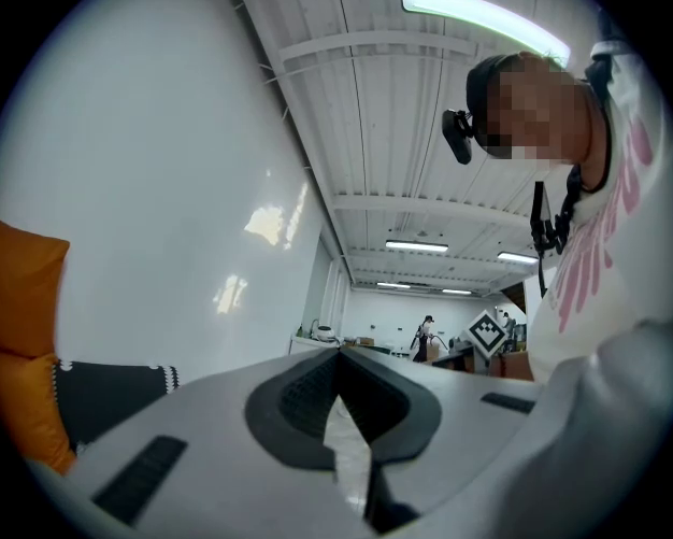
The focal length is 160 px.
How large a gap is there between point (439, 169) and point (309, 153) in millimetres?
1486

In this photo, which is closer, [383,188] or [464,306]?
[383,188]

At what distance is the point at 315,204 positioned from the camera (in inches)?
83.13

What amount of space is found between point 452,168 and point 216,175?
2.234 metres

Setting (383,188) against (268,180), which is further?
(383,188)

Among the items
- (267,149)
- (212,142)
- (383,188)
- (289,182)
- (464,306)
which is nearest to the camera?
(212,142)

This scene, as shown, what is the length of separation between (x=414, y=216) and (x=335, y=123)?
182.1 centimetres

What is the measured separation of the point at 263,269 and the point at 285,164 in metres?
0.986

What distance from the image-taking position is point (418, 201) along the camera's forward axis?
2023mm

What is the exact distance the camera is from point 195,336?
0.673 meters

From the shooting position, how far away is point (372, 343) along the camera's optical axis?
431.6cm

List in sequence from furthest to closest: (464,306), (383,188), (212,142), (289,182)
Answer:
1. (464,306)
2. (383,188)
3. (289,182)
4. (212,142)

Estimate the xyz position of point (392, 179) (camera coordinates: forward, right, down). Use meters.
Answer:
(1.858, 0.718, -1.154)

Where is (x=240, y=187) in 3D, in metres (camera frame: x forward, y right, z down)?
(0.892, -0.617, -0.527)

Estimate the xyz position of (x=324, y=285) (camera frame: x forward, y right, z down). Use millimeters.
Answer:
(3509, -269, 352)

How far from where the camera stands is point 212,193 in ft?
2.320

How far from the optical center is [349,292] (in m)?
4.884

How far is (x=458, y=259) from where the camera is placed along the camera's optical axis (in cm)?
334.6

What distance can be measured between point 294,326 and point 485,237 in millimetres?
3631

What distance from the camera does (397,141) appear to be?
1.369m

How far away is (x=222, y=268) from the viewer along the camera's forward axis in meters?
0.851

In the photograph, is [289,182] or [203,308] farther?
[289,182]

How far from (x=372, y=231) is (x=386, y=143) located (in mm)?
1815
